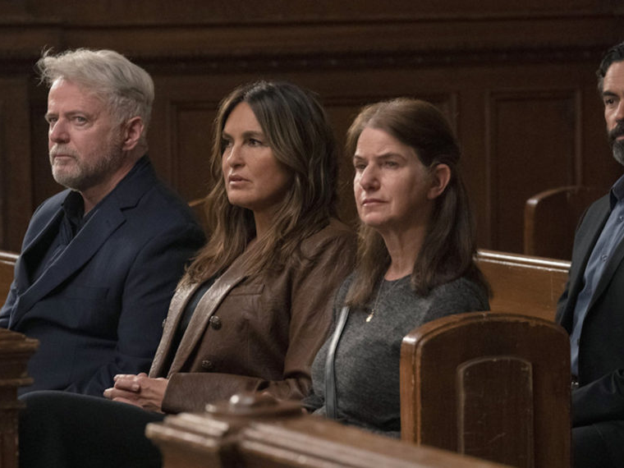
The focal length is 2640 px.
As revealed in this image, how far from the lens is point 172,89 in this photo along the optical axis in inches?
457

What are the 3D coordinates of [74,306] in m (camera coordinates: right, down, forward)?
(-0.57, 0.17, 6.36)

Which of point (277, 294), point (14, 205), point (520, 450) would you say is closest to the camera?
point (520, 450)

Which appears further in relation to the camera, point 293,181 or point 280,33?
point 280,33

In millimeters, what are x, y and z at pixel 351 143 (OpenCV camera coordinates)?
(82, -190, 5531)

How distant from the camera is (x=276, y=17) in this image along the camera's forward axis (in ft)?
38.7

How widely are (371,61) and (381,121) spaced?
274 inches

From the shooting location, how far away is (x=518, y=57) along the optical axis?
1245cm

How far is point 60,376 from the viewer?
6.26 meters

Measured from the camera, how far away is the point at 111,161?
267 inches

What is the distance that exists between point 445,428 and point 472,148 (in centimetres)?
801

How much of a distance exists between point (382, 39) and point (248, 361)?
6421 millimetres

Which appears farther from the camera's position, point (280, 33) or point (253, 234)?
point (280, 33)

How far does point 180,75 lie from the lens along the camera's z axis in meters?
11.6

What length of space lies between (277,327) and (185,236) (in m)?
0.78

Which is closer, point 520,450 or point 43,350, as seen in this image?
point 520,450

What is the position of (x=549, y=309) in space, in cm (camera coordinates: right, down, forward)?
(63, 20, 696)

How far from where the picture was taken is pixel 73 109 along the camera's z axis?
267 inches

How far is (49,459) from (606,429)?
1.25 metres

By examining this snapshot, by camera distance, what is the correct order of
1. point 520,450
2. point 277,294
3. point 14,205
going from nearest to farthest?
point 520,450 → point 277,294 → point 14,205

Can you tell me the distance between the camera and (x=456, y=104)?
12359mm

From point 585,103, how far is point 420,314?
7.81m

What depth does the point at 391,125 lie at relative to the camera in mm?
5178
